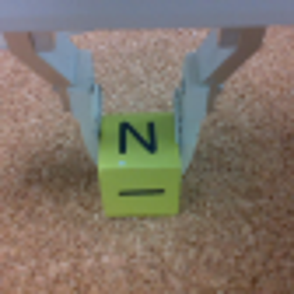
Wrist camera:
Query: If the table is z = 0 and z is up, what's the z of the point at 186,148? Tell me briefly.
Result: It's 1.0 inches up.
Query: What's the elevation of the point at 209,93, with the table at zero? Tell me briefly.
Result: Its height is 2.2 inches.
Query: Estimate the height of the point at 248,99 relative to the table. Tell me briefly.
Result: It's 0.0 inches up.
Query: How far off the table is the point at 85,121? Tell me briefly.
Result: Its height is 1.7 inches.
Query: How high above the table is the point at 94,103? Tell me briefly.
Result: Its height is 1.9 inches.
